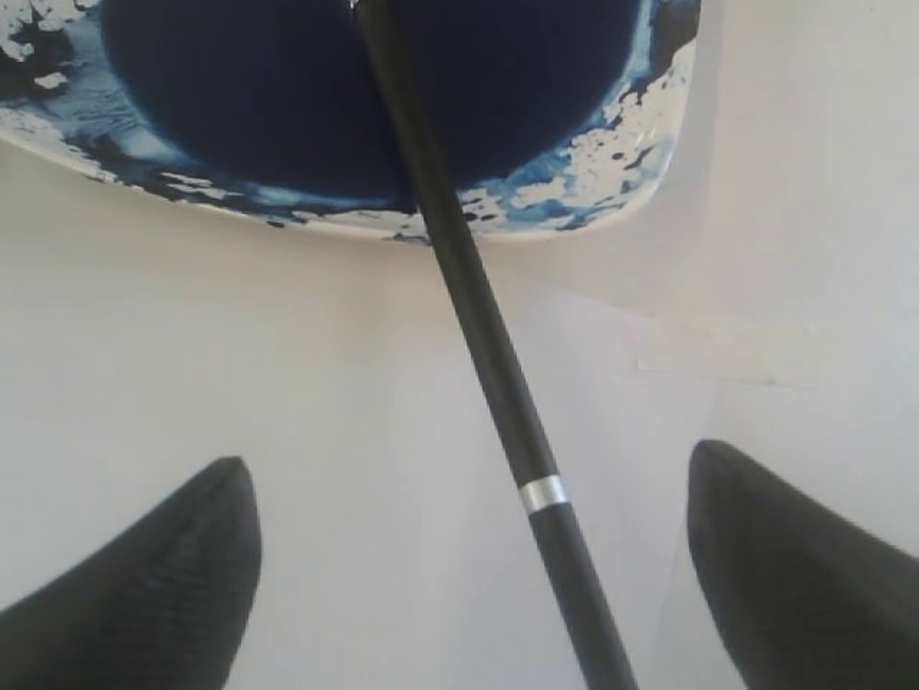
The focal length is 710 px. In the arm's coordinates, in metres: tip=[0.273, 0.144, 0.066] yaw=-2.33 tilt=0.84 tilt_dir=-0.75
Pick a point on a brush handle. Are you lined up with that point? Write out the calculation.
Brush handle: at (560, 539)
Spot straight below the gripper: (458, 569)
Offset right in the picture ≈ 0.019 m
Offset up in the picture ≈ 0.000 m
Picture right, in the arm's axes = (cos(yaw), sin(yaw)) = (cos(-2.33), sin(-2.33)) = (-0.688, -0.725)
Picture up, in the arm's axes = (-sin(yaw), cos(yaw)) = (0.725, -0.688)
Move = offset right * picture right + offset up * picture up = 0.019 * (-0.688, -0.725) + 0.000 * (0.725, -0.688) = (-0.013, -0.014) m
New position = tip + move = (0.273, 0.144) + (-0.013, -0.014) = (0.260, 0.130) m
Distance to move = sqrt((-0.013)^2 + (-0.014)^2) = 0.019 m
Lined up (within 0.02 m)? 0.019 < 0.02, so yes
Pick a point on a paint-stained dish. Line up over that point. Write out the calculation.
Paint-stained dish: at (237, 107)
Spot straight below the gripper: (458, 569)
Offset right in the picture ≈ -0.077 m
Offset up in the picture ≈ 0.148 m
Picture right, in the arm's axes = (cos(yaw), sin(yaw)) = (cos(-2.33), sin(-2.33)) = (-0.688, -0.725)
Picture up, in the arm's axes = (-sin(yaw), cos(yaw)) = (0.725, -0.688)
Move = offset right * picture right + offset up * picture up = -0.077 * (-0.688, -0.725) + 0.148 * (0.725, -0.688) = (0.160, -0.046) m
New position = tip + move = (0.273, 0.144) + (0.160, -0.046) = (0.433, 0.098) m
Distance to move = sqrt(0.160^2 + (-0.046)^2) = 0.166 m
Already lined up (within 0.02 m)? 0.166 >= 0.02, so no
